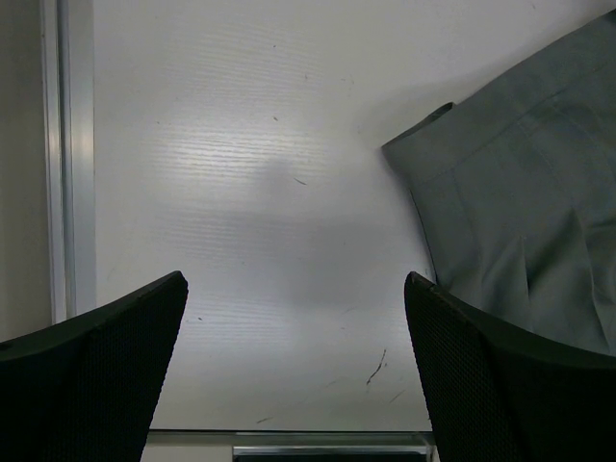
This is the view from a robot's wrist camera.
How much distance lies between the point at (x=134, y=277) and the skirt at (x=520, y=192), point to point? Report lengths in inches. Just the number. 13.8
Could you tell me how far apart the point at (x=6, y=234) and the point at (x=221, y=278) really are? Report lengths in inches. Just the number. 7.2
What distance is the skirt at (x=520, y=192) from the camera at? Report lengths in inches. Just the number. 13.1
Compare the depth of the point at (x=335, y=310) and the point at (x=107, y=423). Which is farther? point at (x=335, y=310)
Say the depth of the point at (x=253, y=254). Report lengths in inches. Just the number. 13.4
